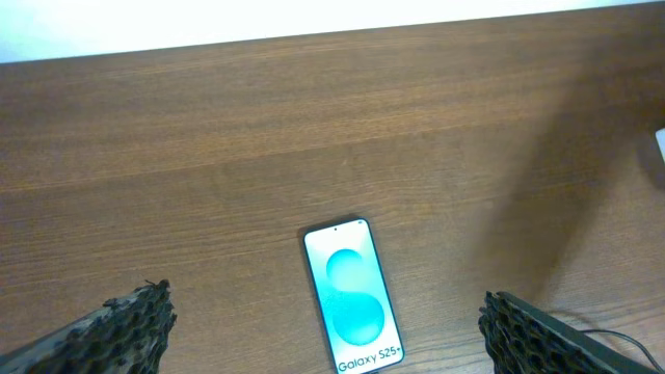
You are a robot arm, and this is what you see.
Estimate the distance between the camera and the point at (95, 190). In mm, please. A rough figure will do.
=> About 360 millimeters.
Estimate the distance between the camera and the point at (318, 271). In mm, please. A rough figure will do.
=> About 364 millimeters.
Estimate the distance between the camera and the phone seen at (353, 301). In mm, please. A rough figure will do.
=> About 361 millimeters.
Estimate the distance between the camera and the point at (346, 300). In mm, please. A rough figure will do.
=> About 361 millimeters.
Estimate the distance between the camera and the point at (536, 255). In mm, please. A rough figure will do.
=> About 406 millimeters.
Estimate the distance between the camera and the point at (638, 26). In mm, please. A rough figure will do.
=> About 489 millimeters.
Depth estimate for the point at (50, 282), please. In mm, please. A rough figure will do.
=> About 339 millimeters.
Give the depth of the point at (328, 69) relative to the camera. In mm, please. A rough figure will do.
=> About 417 millimeters.
